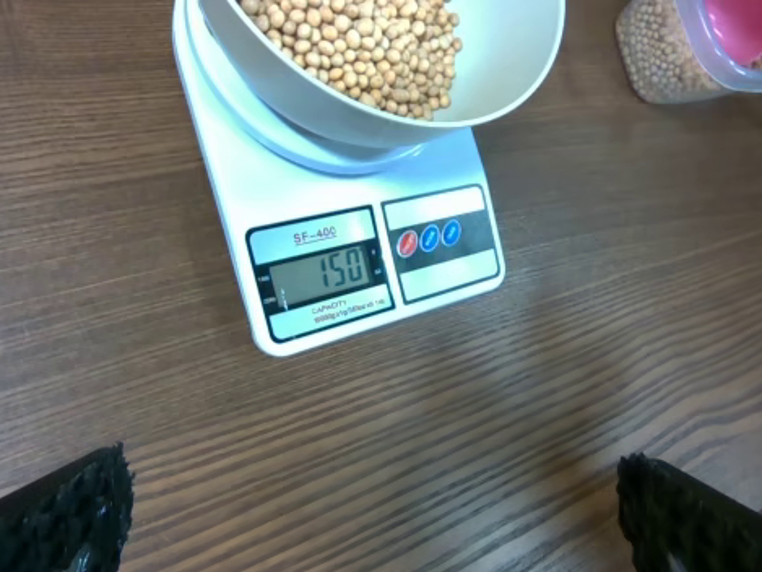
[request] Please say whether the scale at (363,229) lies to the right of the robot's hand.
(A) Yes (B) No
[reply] (B)
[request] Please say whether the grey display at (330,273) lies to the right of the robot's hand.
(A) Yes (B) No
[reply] (B)
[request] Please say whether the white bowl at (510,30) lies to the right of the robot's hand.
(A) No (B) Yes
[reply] (B)
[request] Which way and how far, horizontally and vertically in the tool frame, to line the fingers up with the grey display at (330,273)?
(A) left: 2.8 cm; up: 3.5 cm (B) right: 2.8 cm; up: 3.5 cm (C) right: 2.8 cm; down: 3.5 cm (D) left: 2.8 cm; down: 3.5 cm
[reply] (D)
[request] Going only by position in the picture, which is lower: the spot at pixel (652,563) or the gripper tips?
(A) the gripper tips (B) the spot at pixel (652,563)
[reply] (B)
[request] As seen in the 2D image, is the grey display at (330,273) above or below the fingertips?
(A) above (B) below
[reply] (A)
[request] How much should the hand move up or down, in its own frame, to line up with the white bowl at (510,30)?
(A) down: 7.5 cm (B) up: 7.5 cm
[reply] (B)
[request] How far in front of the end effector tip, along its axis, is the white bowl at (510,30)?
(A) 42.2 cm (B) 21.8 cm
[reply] (B)
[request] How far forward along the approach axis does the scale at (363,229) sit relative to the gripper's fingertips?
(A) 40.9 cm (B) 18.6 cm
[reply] (B)
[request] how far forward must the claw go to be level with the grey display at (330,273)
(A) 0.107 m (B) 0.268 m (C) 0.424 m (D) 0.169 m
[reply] (D)
